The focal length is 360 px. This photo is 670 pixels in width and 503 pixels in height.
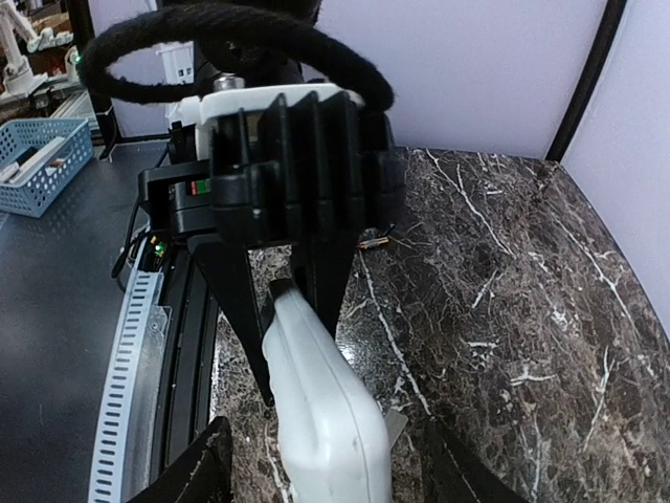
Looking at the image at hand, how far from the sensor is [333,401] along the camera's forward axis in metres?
0.070

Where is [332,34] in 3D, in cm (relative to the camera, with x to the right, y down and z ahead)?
(1.2, -37.8, 54.3)

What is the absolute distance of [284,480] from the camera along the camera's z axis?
0.965ft

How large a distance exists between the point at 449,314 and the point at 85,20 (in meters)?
0.748

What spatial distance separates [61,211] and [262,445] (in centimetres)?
51.1

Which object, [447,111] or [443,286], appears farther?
[447,111]

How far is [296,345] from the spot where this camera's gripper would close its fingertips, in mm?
28

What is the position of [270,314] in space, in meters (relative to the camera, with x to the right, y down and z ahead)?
(-0.020, 0.023, 0.132)

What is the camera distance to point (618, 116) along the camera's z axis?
0.534 meters

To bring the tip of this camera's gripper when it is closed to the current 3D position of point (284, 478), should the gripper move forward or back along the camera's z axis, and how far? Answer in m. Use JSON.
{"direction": "forward", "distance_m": 0.202}

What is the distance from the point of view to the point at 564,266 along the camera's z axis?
49.2cm

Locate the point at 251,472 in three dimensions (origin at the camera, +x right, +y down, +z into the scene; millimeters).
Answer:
(-71, 211, 296)

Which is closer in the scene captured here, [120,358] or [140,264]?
[120,358]

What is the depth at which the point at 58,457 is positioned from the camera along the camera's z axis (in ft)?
0.876

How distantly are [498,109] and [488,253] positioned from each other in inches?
14.90

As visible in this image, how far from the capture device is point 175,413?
32.6 cm

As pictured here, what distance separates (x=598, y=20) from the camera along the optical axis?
1.633 ft

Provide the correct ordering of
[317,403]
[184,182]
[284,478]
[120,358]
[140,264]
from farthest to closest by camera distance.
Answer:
1. [140,264]
2. [120,358]
3. [284,478]
4. [184,182]
5. [317,403]

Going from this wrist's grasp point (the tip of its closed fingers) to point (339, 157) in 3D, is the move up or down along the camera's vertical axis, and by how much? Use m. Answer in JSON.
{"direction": "up", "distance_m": 0.068}

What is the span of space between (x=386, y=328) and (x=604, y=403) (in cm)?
32.0

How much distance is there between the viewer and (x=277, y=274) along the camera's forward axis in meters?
0.453

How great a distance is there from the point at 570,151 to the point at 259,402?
850mm

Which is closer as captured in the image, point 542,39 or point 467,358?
point 467,358

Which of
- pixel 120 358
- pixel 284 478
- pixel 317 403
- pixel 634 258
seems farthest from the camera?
pixel 634 258

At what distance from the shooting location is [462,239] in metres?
0.515

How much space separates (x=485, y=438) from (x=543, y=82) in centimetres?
71.3

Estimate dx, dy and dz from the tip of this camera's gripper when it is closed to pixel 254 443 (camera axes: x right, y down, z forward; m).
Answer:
(-0.070, 0.137, 0.222)
